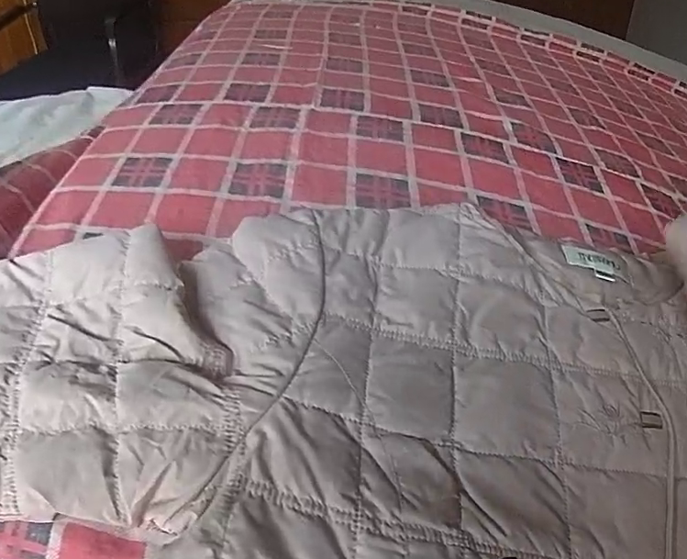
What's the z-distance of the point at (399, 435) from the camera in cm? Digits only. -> 25.1
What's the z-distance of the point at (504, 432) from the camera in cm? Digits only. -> 26.1
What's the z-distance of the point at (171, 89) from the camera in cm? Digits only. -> 54.2
